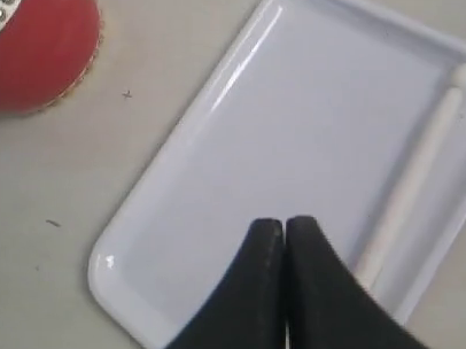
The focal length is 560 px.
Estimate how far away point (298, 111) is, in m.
0.381
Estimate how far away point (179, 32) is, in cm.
43.7
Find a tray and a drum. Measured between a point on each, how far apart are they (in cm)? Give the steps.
Tray: pixel (288, 114), depth ≈ 38.2 cm
Drum: pixel (7, 22), depth ≈ 36.6 cm
Difference across the image ≈ 19.0 cm
Depth difference = 38.2 - 36.6 = 1.6 cm
Distance = sqrt(difference across the image^2 + depth difference^2) = sqrt(19.0^2 + 1.6^2) = 19.1 cm
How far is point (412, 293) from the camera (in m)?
0.321
